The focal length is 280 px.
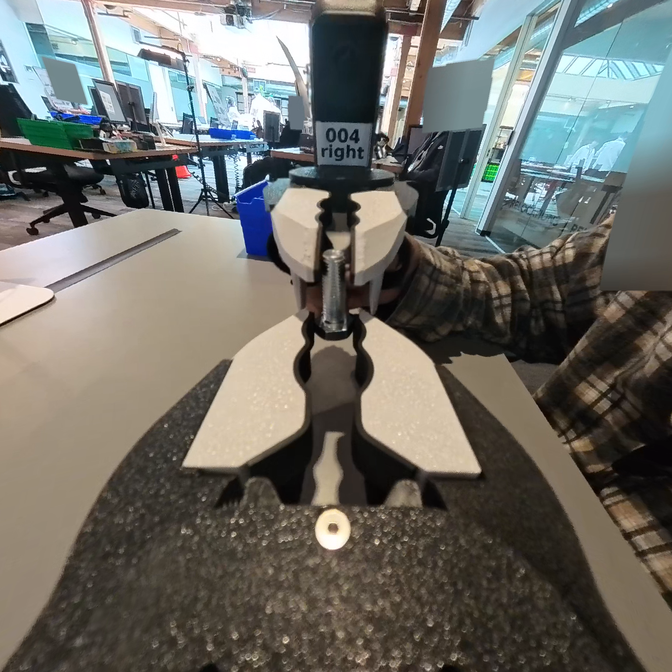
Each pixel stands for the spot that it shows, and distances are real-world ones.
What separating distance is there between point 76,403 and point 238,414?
24.7 centimetres

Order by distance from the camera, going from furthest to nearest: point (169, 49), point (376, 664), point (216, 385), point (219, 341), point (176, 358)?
point (169, 49) > point (219, 341) > point (176, 358) > point (216, 385) > point (376, 664)

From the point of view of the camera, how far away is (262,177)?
3704 mm

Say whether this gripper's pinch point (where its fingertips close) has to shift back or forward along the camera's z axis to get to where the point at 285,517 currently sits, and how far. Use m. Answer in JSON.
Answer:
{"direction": "back", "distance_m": 0.093}

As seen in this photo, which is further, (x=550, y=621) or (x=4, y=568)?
(x=4, y=568)

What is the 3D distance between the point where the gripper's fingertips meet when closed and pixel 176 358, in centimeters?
22.0

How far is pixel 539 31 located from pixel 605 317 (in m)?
5.428

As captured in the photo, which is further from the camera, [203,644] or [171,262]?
[171,262]

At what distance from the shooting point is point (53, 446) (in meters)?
0.201

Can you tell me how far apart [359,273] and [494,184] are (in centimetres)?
467.9

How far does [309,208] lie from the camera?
0.466 ft

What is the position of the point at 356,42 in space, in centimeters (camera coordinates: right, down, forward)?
(1.2, -16.6, 16.0)

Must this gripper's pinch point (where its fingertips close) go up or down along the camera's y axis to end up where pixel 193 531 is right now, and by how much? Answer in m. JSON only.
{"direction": "down", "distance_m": 0.044}

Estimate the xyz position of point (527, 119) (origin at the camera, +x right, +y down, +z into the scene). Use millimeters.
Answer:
(2211, -2498, 3253)

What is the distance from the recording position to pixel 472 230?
420.6 centimetres

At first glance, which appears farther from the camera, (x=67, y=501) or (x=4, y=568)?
(x=67, y=501)

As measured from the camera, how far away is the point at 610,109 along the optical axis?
2709 millimetres

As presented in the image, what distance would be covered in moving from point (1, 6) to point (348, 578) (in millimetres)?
8529

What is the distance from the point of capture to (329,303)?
11.8cm

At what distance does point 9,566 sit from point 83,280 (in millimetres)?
368

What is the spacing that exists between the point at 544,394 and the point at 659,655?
0.213 meters

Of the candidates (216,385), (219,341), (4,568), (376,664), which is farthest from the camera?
(219,341)

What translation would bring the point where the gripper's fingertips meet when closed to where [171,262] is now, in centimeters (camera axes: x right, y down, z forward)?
(-27.9, -11.5, 33.5)

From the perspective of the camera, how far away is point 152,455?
0.212 feet

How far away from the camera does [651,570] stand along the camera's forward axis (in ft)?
0.604

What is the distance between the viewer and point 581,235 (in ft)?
1.047

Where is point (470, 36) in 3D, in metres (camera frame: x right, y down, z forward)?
(2.261, -5.050, 4.749)
